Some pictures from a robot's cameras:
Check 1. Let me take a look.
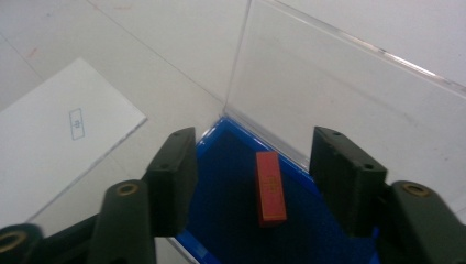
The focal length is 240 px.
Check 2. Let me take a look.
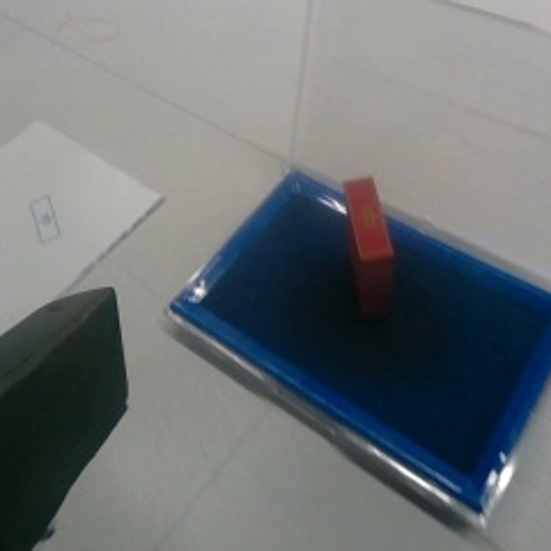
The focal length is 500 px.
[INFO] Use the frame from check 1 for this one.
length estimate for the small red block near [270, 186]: 39 mm
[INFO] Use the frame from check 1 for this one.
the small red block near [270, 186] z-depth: 128 mm
